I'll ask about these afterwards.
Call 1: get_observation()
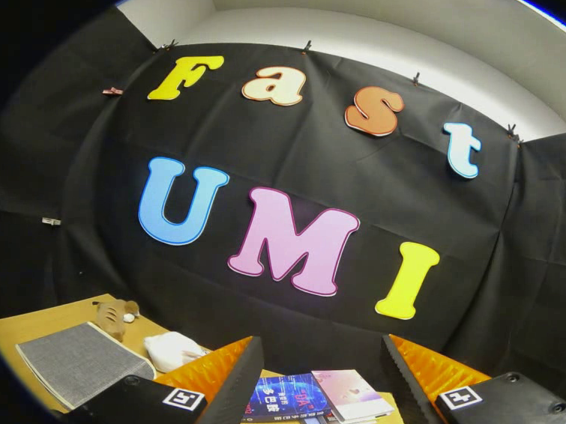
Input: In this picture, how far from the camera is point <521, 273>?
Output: 55.5 cm
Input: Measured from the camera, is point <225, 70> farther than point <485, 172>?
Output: Yes
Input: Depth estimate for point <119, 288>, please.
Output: 81.8 cm
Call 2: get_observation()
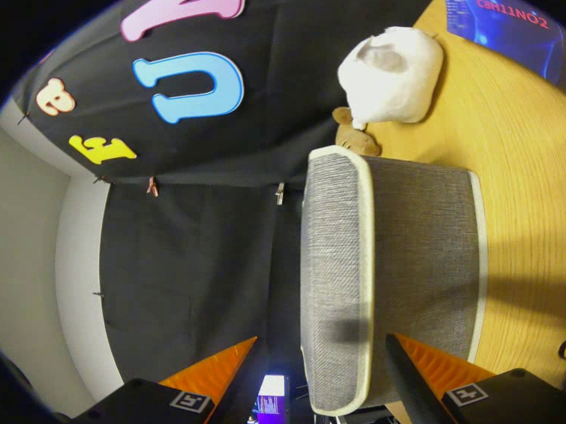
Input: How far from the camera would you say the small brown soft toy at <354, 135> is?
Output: 55.5 cm
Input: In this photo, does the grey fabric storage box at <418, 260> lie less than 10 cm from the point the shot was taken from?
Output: No
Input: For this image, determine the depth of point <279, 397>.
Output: 83.6 cm
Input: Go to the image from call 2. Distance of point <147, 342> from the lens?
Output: 100.7 cm
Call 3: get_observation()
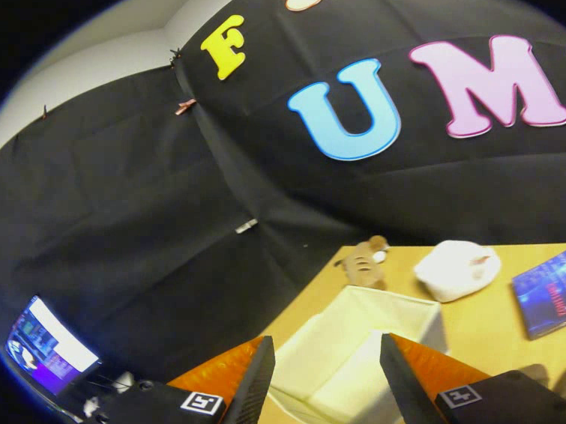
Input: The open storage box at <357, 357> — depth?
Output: 40.9 cm
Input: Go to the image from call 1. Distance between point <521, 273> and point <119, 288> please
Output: 159.9 cm
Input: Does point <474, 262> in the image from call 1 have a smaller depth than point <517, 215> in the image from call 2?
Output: No
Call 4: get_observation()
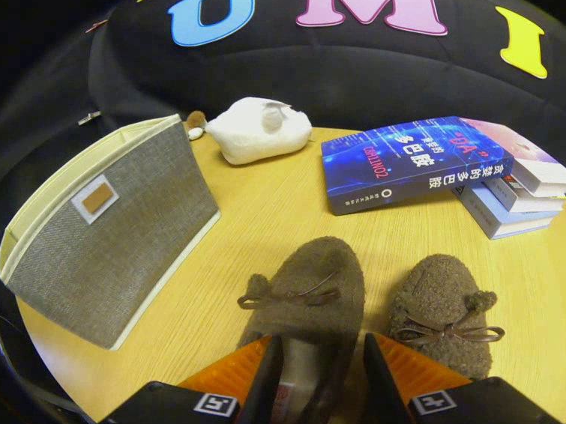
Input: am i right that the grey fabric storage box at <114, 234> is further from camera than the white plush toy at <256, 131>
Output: No
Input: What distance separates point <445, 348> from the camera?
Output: 9.5 cm
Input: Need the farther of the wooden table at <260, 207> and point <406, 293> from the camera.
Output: The wooden table at <260, 207>
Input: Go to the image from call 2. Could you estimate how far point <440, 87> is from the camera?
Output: 25.8 cm
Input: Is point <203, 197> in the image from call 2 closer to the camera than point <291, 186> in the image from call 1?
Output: No
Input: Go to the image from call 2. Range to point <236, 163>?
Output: 110.5 cm
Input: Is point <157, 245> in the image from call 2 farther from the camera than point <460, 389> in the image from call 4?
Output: Yes
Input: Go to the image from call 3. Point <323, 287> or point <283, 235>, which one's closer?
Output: Point <323, 287>
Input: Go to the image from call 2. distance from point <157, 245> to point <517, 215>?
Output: 136.1 cm
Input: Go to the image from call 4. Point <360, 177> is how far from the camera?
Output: 30.1 cm
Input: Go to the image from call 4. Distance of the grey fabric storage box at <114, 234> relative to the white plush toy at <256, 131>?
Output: 28.7 cm
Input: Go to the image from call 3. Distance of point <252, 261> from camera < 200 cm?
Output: Yes
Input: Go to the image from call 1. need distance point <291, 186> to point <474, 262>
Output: 76.4 cm
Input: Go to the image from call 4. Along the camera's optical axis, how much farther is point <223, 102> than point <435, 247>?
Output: 43.3 cm
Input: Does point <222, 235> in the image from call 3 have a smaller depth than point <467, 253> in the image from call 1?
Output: No
